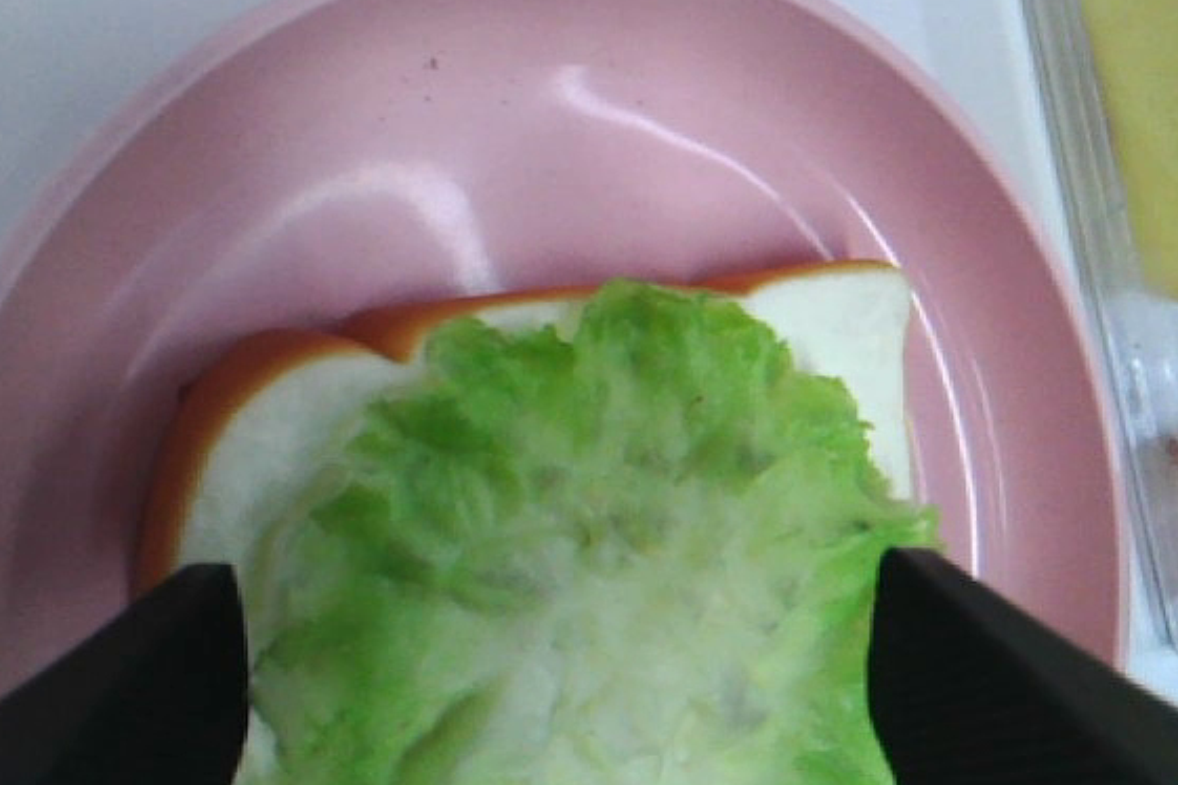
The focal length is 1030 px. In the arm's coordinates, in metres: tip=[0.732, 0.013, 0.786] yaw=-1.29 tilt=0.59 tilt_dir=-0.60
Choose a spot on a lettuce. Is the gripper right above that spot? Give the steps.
Lettuce: at (578, 634)
Going straight down, the gripper lands at: (457, 581)
Gap right in the image ≈ 0.020 m
Gap up in the image ≈ -0.010 m
Image right, in the arm's axes = (cos(yaw), sin(yaw)) = (cos(-1.29), sin(-1.29)) = (0.277, -0.961)
Image up, in the arm's axes = (-sin(yaw), cos(yaw)) = (0.961, 0.277)
Move = gap right × image right + gap up × image up = 0.020 × (0.277, -0.961) + (-0.010) × (0.961, 0.277) = (-0.004, -0.022) m
Target = tip + move = (0.732, 0.013) + (-0.004, -0.022) = (0.728, -0.009) m
Length of the move = √((-0.004)² + (-0.022)²) = 0.022 m
Lined up (within 0.02 m)? 0.022 ≥ 0.02, so no
